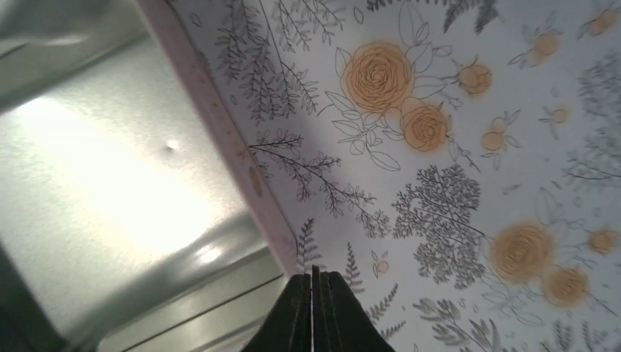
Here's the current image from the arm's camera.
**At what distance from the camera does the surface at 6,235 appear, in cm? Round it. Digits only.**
19

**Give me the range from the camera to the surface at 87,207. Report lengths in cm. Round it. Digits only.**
19

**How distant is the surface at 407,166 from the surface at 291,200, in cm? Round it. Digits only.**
7

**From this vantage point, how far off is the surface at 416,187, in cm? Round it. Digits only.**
19

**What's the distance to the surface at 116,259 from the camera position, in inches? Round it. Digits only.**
8

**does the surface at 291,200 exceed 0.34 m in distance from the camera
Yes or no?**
No

